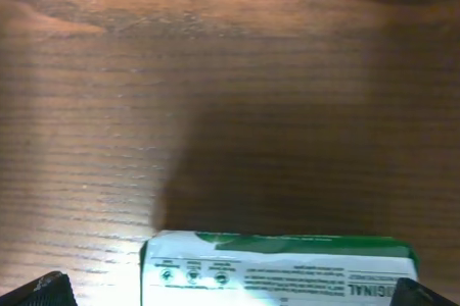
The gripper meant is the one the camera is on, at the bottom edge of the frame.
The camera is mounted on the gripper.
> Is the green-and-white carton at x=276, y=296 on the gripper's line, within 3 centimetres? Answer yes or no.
Yes
